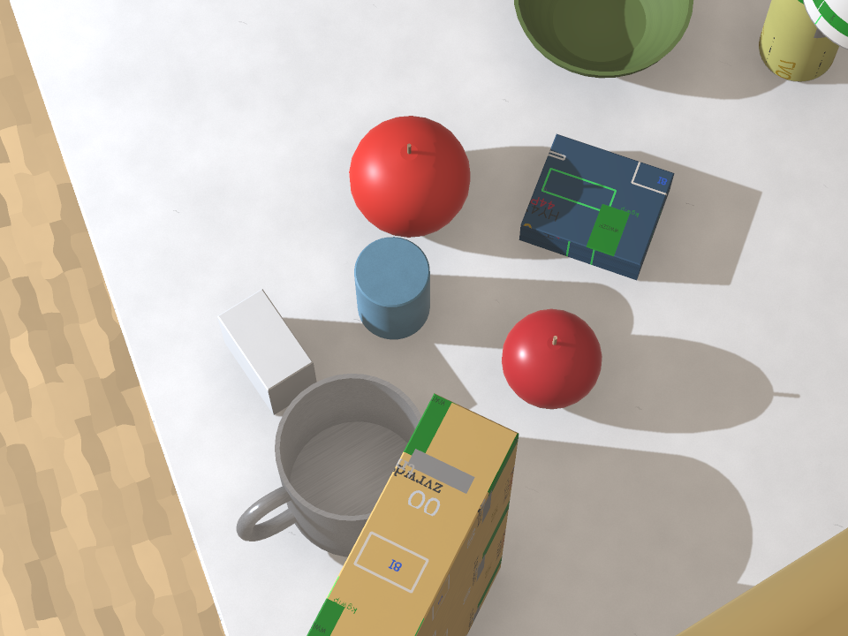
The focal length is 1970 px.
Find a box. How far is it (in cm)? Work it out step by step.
Pixel: (595, 207)
Endpoints: (536, 186), (656, 227)
Size in pixels = sqrt((656 - 536)^2 + (227 - 186)^2) = 127 px
Physical size: about 8.3 cm
Distance = focal length * physical size / size in pixels = 1970 * 8.3 / 127 = 128.7 cm
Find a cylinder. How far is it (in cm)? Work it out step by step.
Pixel: (392, 287)
Endpoints: (356, 288), (429, 288)
Size in pixels = 429 - 356 = 73 px
Physical size: about 4.6 cm
Distance = focal length * physical size / size in pixels = 1970 * 4.6 / 73 = 124.1 cm
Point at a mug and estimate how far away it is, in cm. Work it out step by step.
Pixel: (334, 460)
Endpoints: (295, 524), (373, 376)
Size in pixels = sqrt((373 - 295)^2 + (524 - 376)^2) = 167 px
Physical size: about 10.8 cm
Distance = focal length * physical size / size in pixels = 1970 * 10.8 / 167 = 127.4 cm
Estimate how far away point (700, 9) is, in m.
1.376
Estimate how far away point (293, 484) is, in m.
1.250
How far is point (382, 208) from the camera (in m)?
1.263
